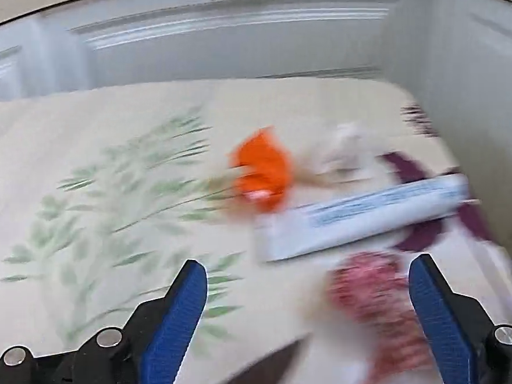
Query: To slide the white tube at (361, 218) away from the orange scrap at (260, 171), which way should I push it, right or left, from the camera's view?
A: left
B: right
Result: B
Query: With the camera held level facing south, which way from centre lies the red checked ribbon at (378, 308), west or east?
A: east
B: west
Result: B
Query: If the orange scrap at (260, 171) rolls and bumps the red checked ribbon at (378, 308), does the red checked ribbon at (378, 308) get pushed right or left as the camera sees it?
A: left
B: right
Result: B
Query: In a depth map coloured red for near and blue for far, would the red checked ribbon at (378, 308) be bluer than the orange scrap at (260, 171)?
A: no
B: yes
Result: A
Query: First claim: the orange scrap at (260, 171) is nearer the camera than the red checked ribbon at (378, 308). Second claim: the red checked ribbon at (378, 308) is nearer the camera than the orange scrap at (260, 171). Which is true, the second claim or the first claim?
A: the first claim
B: the second claim
Result: B
